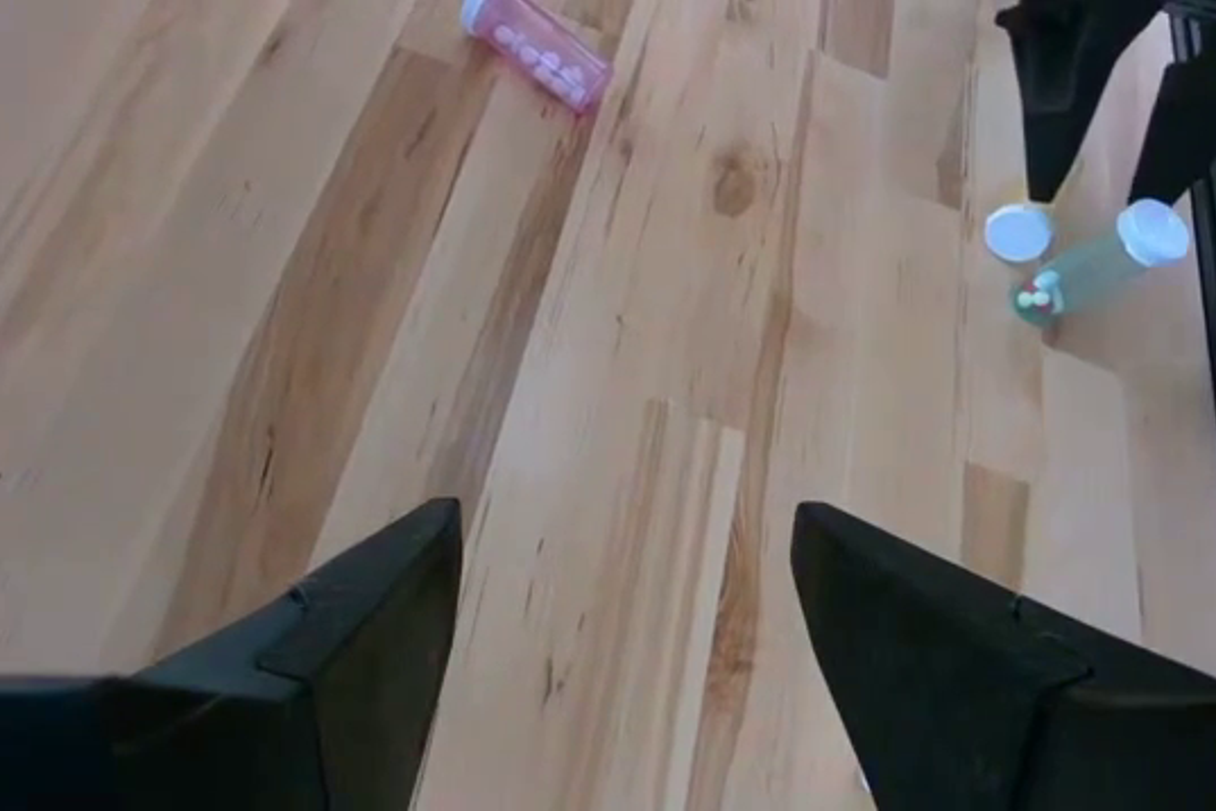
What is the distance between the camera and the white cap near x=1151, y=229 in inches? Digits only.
11.0
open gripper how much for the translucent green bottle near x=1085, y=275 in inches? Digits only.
0.9
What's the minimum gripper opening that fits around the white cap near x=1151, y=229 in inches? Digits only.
1.1
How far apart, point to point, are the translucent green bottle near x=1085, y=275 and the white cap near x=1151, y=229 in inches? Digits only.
1.3
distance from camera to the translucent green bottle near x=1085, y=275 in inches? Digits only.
12.2
